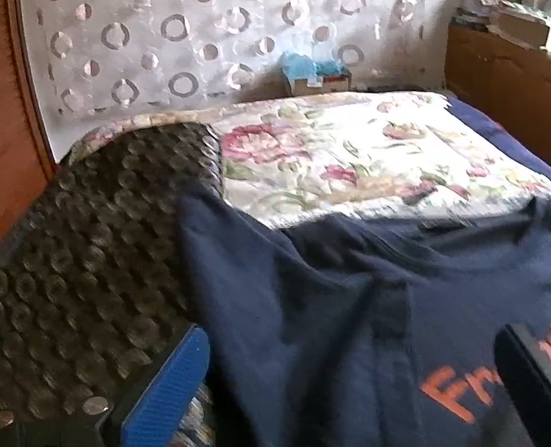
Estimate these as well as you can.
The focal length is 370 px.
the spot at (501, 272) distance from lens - 25.7 centimeters.
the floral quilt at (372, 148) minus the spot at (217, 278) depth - 82.5 centimeters.
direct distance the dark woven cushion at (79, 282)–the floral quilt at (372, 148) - 94.0 centimeters.
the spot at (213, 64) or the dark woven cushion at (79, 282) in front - The dark woven cushion at (79, 282).
